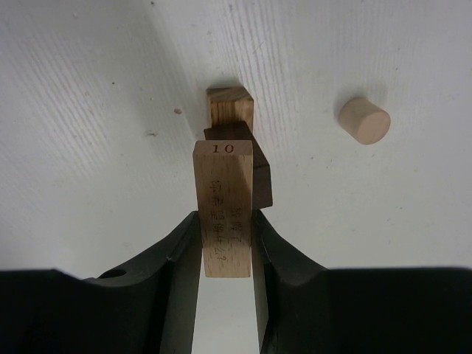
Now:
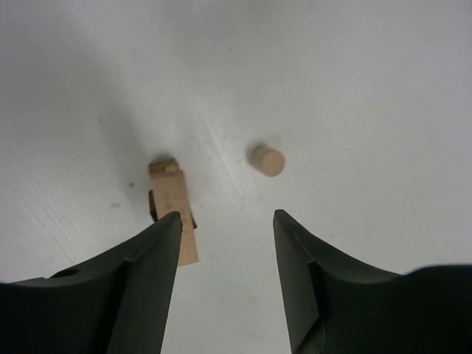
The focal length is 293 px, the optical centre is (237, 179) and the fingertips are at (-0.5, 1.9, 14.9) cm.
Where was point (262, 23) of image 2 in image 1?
out of view
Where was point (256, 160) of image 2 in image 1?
[349, 117]
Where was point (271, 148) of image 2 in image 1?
[372, 103]
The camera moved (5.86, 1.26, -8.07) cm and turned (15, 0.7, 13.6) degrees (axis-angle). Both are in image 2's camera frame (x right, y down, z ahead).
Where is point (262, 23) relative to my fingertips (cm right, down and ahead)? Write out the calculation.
Match in image 1: out of view, so can't triangulate
Depth ≈ 29.5 cm
Right of the camera = (x - centre x) · depth / focal length = (262 - 237) · 29.5 / 293 = 2.5 cm
Down from the camera = (y - centre y) · depth / focal length = (23 - 179) · 29.5 / 293 = -15.7 cm
Offset = (right, down, depth) - fingertips = (2.5, -15.7, 29.5) - (-0.5, 1.9, 14.9) = (3.0, -17.6, 14.6) cm
Between the fingers? no
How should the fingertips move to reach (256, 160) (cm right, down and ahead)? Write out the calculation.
Match in image 1: (349, 117)
Lens distortion: small
Corrected for the turn = (349, 117) rotated by (-15, -0.7, -13.6) degrees = (333, 171)
Parallax in x = 333 - 256 = 77 px
Pixels from centre = 333 - 237 = 96 px
Depth = (focal length · move right - pixels from centre · move ahead) / parallax = (293 · 5.86 - 96 · (-8.07)) / 77 = (1716.98 - (-774.72)) / 77 = 2491.7 / 77 = 32.4 cm
Right of the camera = (x - centre x) · depth / focal length = (256 - 237) · 32.4 / 293 = 2.1 cm
Down from the camera = (y - centre y) · depth / focal length = (160 - 179) · 32.4 / 293 = -2.1 cm
Offset = (right, down, depth) - fingertips = (2.1, -2.1, 32.4) - (-0.5, 1.9, 14.9) = (2.6, -4.0, 17.5) cm
Between the fingers? no
